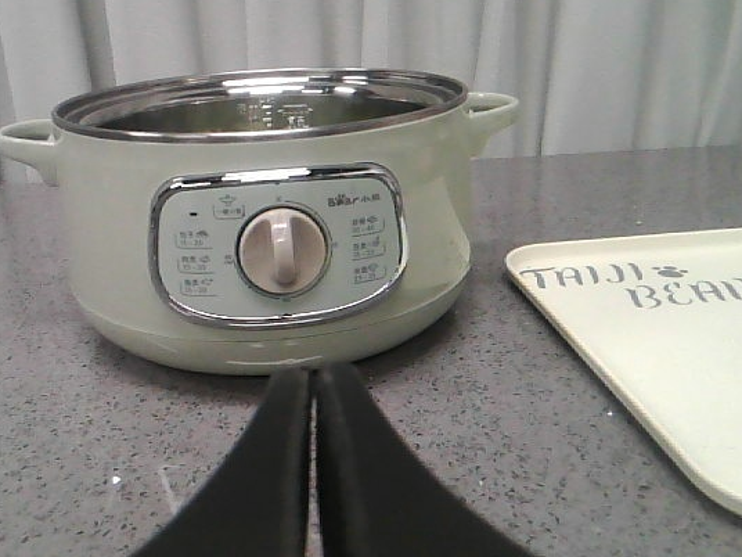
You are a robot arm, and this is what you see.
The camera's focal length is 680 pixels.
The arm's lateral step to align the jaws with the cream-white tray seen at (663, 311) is 21.2 cm right.
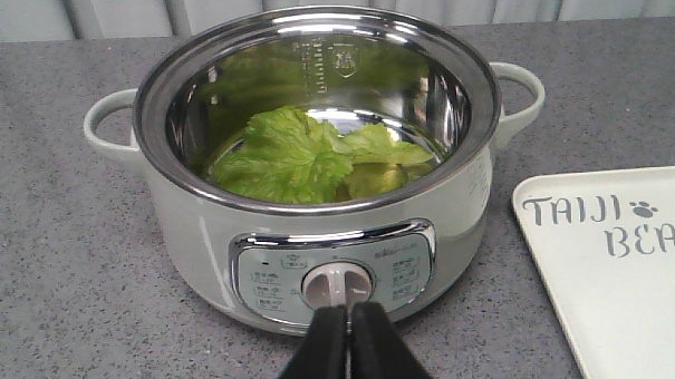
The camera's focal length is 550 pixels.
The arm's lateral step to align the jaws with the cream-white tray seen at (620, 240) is 22.0 cm right.
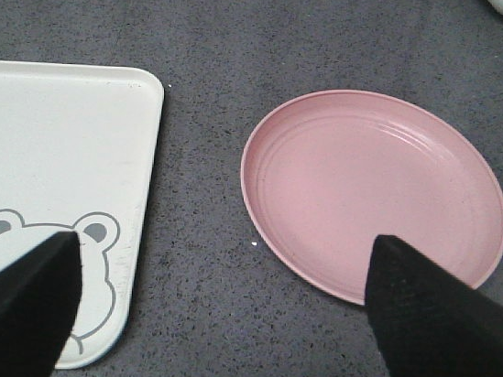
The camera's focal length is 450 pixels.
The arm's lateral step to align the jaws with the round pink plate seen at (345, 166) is 10.0 cm right.
